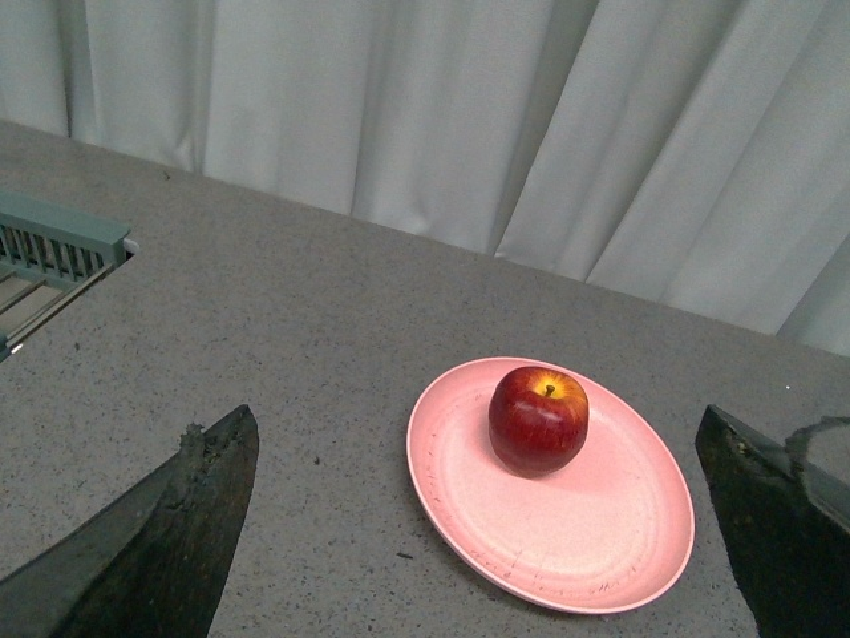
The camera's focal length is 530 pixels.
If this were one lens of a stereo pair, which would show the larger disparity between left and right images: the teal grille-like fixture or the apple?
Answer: the apple
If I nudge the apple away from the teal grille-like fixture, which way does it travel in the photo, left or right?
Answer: right
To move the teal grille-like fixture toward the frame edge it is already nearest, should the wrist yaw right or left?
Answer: right
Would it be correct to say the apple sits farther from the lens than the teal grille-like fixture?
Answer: no
